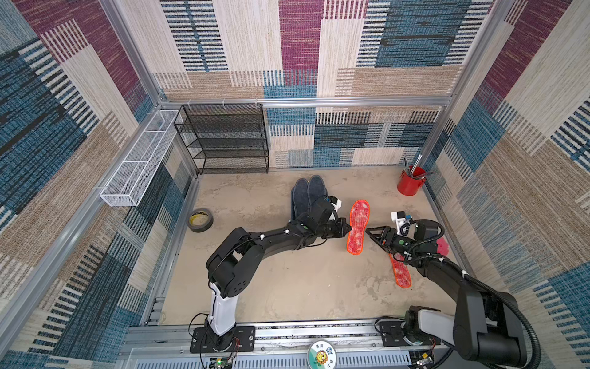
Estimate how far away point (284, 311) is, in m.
0.803
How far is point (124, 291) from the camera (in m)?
0.763
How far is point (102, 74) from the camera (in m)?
0.686
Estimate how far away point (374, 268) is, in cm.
89.6
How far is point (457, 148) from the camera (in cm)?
96.4
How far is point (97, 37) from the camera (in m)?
0.672
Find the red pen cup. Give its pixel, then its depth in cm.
(412, 178), 104.8 cm
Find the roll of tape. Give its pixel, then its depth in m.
(200, 219), 1.042 m
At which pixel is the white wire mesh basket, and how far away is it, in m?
(127, 185), 0.721 m
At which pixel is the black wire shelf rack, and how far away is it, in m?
(219, 136), 1.105 m
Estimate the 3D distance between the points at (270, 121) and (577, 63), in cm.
92.7
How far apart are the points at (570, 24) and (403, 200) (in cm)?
72.9
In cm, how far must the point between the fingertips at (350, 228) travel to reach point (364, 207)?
12.2
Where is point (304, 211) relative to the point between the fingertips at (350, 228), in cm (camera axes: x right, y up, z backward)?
-17.0, 5.2, -14.5
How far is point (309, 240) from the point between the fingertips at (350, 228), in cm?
25.3
